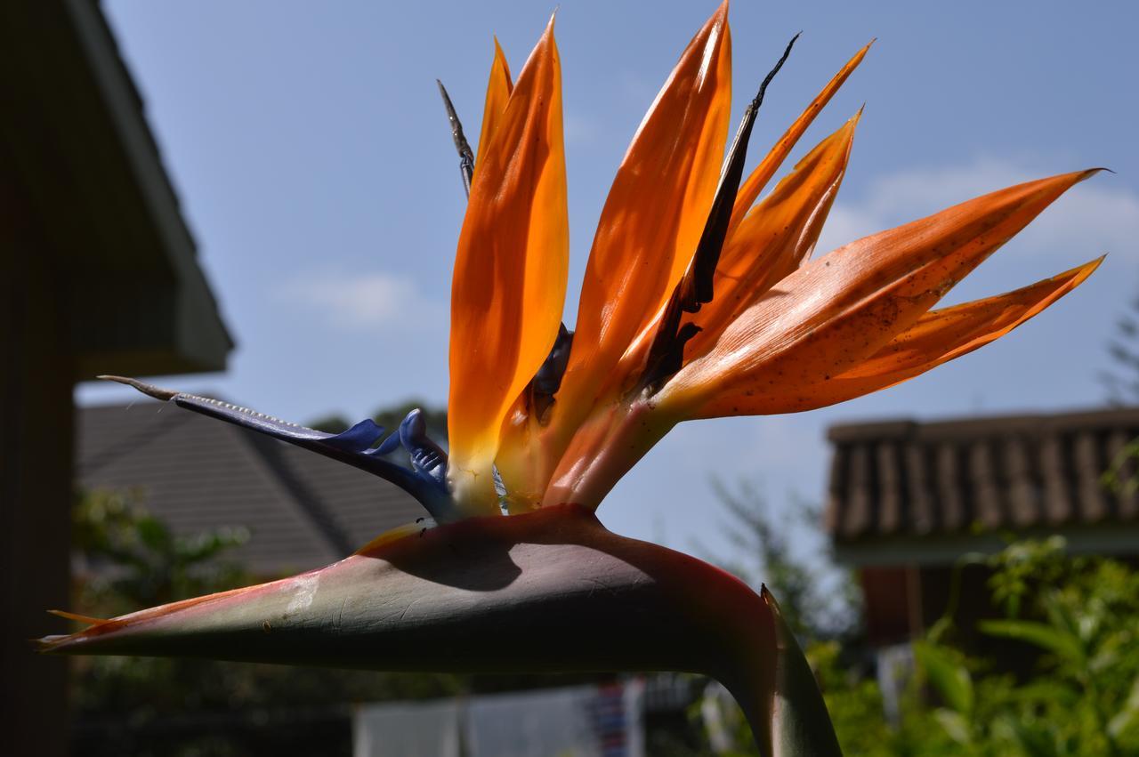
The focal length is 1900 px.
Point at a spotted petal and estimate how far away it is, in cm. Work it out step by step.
Location: (851, 304)
Opposite edges: (674, 410), (1094, 171)
Size in pixels = √((1094 - 674)² + (410 - 171)²) = 483 px
Actual size ≈ 9.3 cm
Depth = focal length × actual size / size in pixels = 1900 × 9.3 / 483 = 36.6 cm
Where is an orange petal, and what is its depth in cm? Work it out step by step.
Location: (505, 273)
Opposite edges: (468, 512), (550, 24)
Size in pixels = √((550 - 468)² + (512 - 24)²) = 495 px
Actual size ≈ 10.2 cm
Depth = focal length × actual size / size in pixels = 1900 × 10.2 / 495 = 39.2 cm
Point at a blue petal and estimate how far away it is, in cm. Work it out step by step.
Location: (333, 444)
Opposite edges: (110, 375), (446, 485)
Size in pixels = √((446 - 110)² + (485 - 375)²) = 354 px
Actual size ≈ 7.0 cm
Depth = focal length × actual size / size in pixels = 1900 × 7.0 / 354 = 37.6 cm
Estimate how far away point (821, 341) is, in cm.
36.5
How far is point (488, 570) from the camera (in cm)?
34.6
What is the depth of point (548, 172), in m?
0.390
